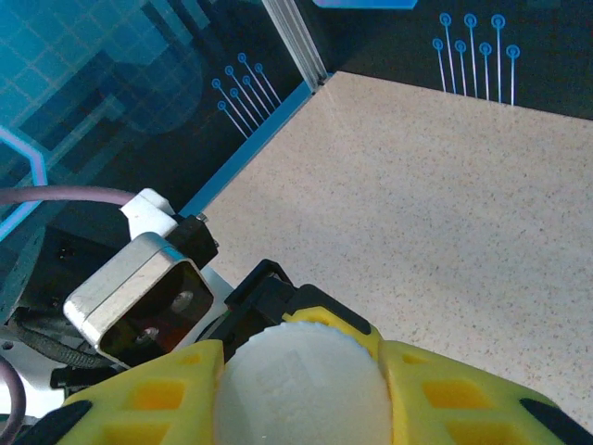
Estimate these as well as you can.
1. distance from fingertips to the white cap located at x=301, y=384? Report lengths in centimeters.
1.7 cm from the fingertips.
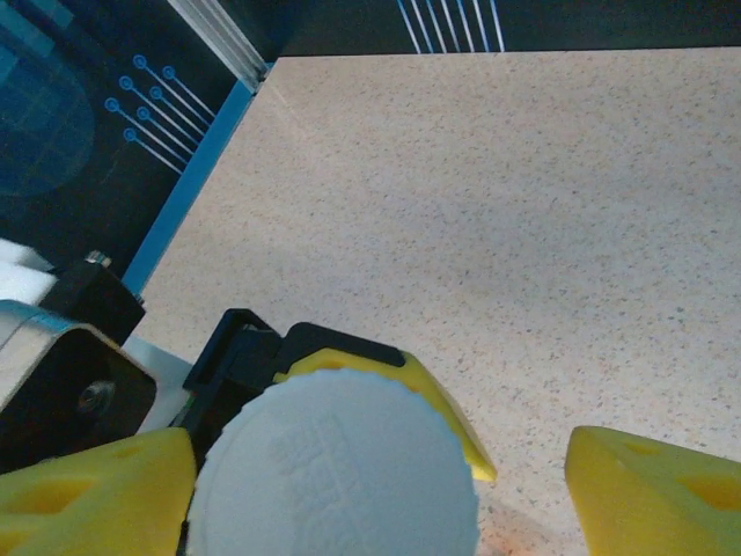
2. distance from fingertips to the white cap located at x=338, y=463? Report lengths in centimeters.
2.2 cm from the fingertips.
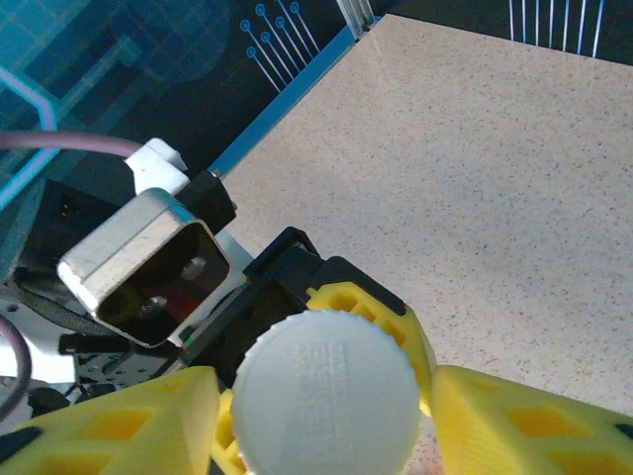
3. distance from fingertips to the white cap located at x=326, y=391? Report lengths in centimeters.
1.1 cm from the fingertips.
